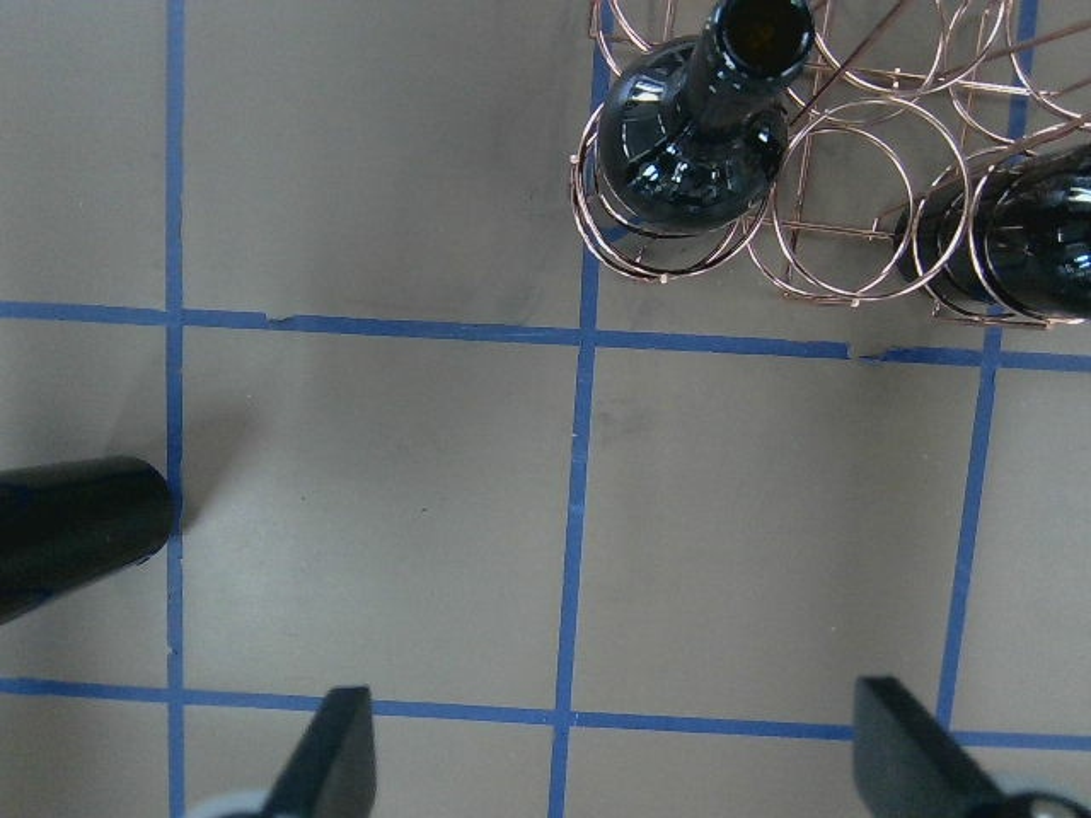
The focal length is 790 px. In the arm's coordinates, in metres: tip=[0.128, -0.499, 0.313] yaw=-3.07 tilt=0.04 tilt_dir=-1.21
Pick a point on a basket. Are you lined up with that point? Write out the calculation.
Basket: pixel (851, 258)
Going straight down, the gripper lands at: (577, 467)
Offset right in the picture ≈ 0.161 m
Offset up in the picture ≈ 0.121 m
Picture right, in the arm's axes = (cos(yaw), sin(yaw)) = (cos(-3.07), sin(-3.07)) = (-0.997, -0.072)
Picture up, in the arm's axes = (-sin(yaw), cos(yaw)) = (0.072, -0.997)
Move = offset right * picture right + offset up * picture up = 0.161 * (-0.997, -0.072) + 0.121 * (0.072, -0.997) = (-0.152, -0.132) m
Goal = tip + move = (0.128, -0.499) + (-0.152, -0.132) = (-0.024, -0.631) m
Distance to move = sqrt((-0.152)^2 + (-0.132)^2) = 0.201 m
Lined up (within 0.02 m)? 0.201 >= 0.02, so no
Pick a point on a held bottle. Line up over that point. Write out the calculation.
Held bottle: pixel (67, 530)
Going straight down, the gripper lands at: (577, 467)
Offset right in the picture ≈ -0.246 m
Offset up in the picture ≈ -0.011 m
Picture right, in the arm's axes = (cos(yaw), sin(yaw)) = (cos(-3.07), sin(-3.07)) = (-0.997, -0.072)
Picture up, in the arm's axes = (-sin(yaw), cos(yaw)) = (0.072, -0.997)
Move = offset right * picture right + offset up * picture up = -0.246 * (-0.997, -0.072) + (-0.011) * (0.072, -0.997) = (0.244, 0.029) m
Goal = tip + move = (0.128, -0.499) + (0.244, 0.029) = (0.372, -0.470) m
Distance to move = sqrt(0.244^2 + 0.029^2) = 0.246 m
Lined up before the move (within 0.02 m)? 0.246 >= 0.02, so no
